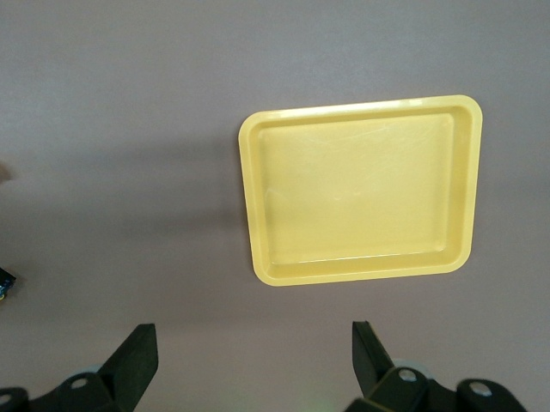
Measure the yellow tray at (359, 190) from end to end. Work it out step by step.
True span ≈ 33.5 cm
Edges: (246, 201), (476, 181)
Span in the image = √((476 − 246)² + (201 − 181)²) = 231 px
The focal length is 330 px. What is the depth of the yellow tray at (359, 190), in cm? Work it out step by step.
Distance = focal length × true span / span in the image = 330 × 33.5 / 231 = 47.9 cm
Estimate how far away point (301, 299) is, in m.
0.56
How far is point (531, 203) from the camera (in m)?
0.51
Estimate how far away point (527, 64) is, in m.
0.45
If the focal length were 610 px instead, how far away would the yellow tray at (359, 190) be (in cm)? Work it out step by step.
Distance = focal length × true span / span in the image = 610 × 33.5 / 231 = 88.5 cm
